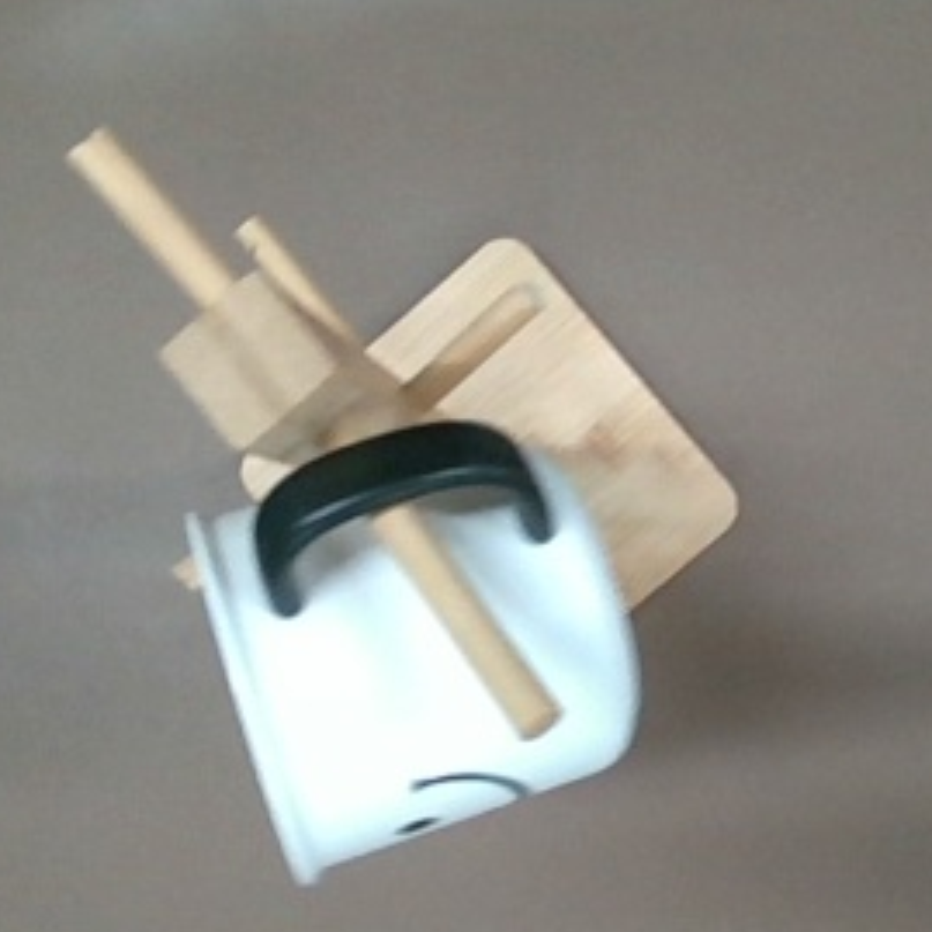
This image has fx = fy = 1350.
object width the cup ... 9.2 cm
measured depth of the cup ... 30.1 cm
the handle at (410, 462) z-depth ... 26.9 cm
